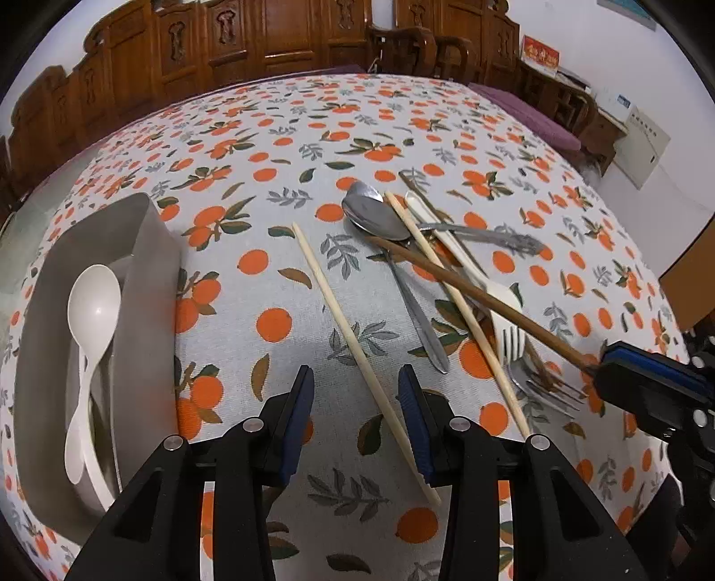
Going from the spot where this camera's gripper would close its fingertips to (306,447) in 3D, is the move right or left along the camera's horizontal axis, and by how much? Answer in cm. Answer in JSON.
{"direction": "left", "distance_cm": 2.4}

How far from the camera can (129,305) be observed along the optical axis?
95 millimetres

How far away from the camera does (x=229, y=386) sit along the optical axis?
0.424 feet

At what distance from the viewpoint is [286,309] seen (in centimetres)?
15.4

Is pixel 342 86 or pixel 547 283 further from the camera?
pixel 342 86

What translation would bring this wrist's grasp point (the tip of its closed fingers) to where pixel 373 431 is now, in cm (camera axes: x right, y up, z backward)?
(0.8, -2.7, 0.8)

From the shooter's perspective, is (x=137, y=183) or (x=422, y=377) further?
(x=137, y=183)

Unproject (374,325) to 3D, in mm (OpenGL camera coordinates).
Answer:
(10, -12, -152)

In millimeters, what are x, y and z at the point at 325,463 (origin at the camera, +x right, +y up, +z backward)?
(-15, -75, -114)

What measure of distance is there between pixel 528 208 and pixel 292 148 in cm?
24.5

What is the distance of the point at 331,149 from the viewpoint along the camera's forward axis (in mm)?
245

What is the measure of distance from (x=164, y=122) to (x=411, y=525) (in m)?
0.621

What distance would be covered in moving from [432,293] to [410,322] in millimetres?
26

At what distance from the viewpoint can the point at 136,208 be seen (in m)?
0.133

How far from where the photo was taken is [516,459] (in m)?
0.064

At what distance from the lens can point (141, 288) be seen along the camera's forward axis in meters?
0.108

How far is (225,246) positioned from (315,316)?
0.087m

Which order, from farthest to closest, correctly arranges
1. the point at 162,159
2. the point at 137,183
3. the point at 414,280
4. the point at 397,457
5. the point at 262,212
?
the point at 162,159 → the point at 137,183 → the point at 262,212 → the point at 414,280 → the point at 397,457

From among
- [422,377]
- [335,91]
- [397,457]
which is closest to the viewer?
[397,457]

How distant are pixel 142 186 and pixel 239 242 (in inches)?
7.46

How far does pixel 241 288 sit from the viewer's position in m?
0.159

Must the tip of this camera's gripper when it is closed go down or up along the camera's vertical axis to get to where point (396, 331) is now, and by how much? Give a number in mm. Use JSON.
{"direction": "up", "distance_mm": 20}

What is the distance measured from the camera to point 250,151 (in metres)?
0.243

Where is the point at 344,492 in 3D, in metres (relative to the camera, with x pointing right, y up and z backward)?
(-0.006, -0.088, -0.107)

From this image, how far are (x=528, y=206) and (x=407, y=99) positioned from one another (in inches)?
11.05

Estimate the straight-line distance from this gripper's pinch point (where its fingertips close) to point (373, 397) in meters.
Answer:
0.015

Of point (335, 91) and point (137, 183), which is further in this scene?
point (335, 91)
